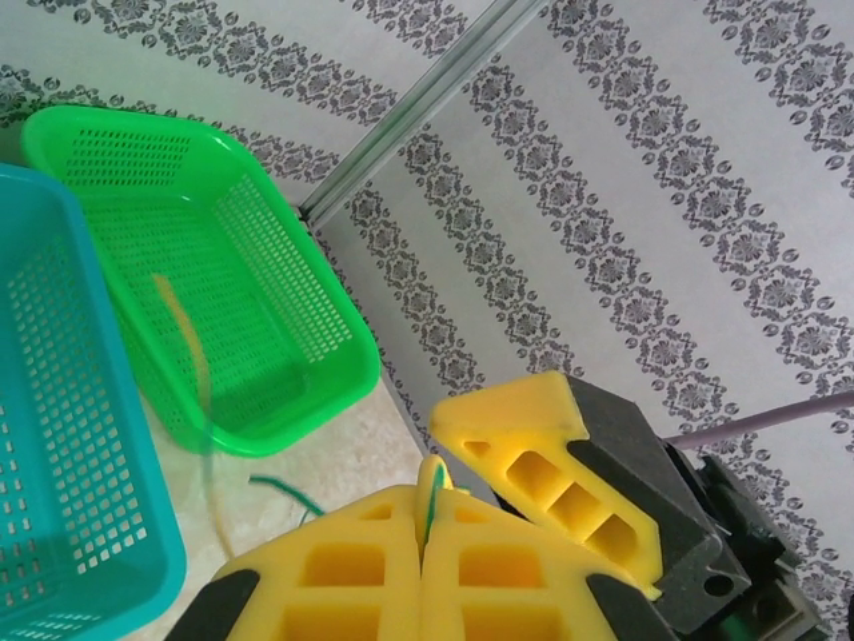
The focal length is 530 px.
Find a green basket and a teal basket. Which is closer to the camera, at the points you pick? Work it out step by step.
Green basket: pixel (182, 206), depth ≈ 65.1 cm
Teal basket: pixel (94, 561), depth ≈ 36.7 cm
Compare the depths: 36.7 < 65.1
Closer to the camera: teal basket
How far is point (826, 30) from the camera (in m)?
0.524
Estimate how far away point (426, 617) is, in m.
0.055
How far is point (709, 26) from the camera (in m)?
0.575
